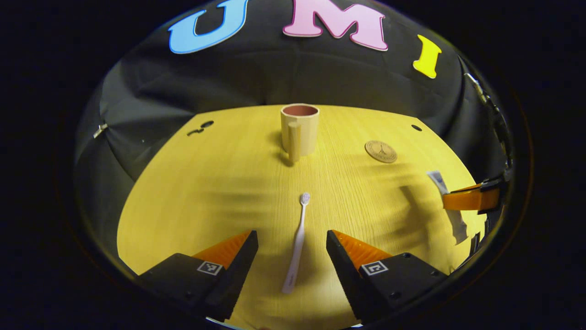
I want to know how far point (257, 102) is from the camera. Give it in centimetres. I'd estimate 50.5 centimetres.
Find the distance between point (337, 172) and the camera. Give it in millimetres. It's about 275 millimetres away.
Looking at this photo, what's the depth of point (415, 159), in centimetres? Maybe 30.1 centimetres.
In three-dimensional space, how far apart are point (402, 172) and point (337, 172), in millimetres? Close to 166 millimetres.
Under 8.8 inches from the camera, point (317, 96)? Nope
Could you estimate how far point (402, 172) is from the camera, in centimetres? I'd estimate 26.9 centimetres.
